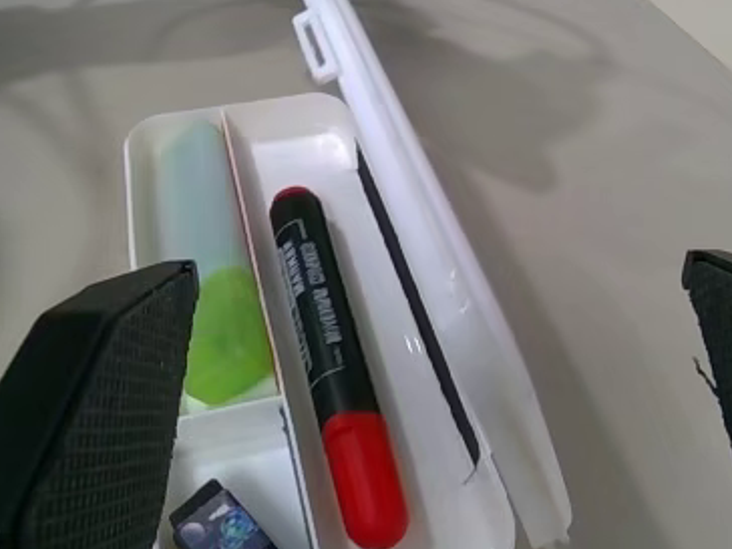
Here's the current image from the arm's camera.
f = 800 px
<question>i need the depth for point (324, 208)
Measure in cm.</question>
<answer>28.1 centimeters</answer>
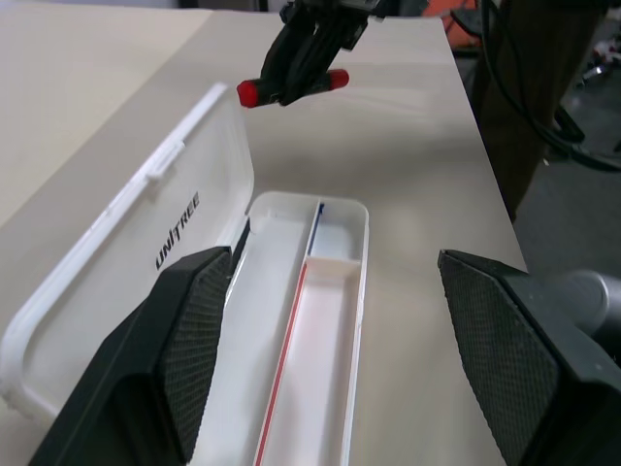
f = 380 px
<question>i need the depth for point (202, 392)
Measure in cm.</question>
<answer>7.6 centimeters</answer>
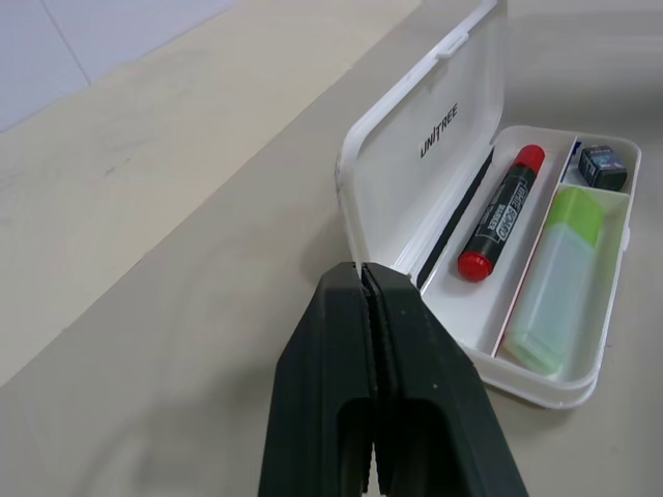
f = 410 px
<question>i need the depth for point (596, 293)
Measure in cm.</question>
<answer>20.7 centimeters</answer>
